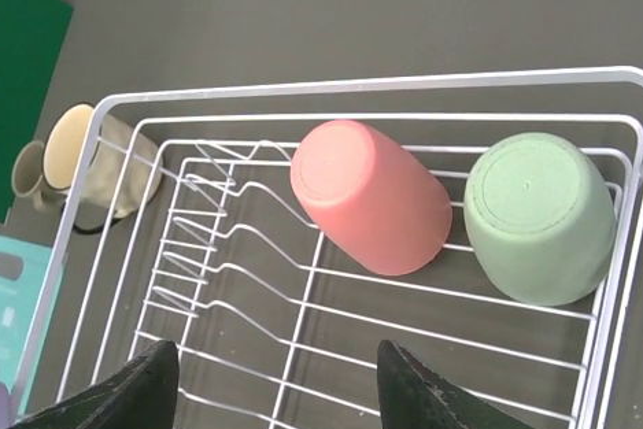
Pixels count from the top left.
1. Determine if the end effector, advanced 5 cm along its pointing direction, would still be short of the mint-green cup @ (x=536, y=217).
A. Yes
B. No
A
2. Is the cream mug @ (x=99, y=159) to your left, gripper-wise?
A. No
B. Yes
B
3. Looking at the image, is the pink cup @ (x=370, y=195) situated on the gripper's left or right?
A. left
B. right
B
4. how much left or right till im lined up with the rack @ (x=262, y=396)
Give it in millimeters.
left: 18 mm
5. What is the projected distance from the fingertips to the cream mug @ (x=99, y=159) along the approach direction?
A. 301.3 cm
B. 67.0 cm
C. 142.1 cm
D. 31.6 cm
D
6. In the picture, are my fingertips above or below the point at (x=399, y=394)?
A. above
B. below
A
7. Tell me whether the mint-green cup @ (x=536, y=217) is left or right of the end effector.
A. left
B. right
B
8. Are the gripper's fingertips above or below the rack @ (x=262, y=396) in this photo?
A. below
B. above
B
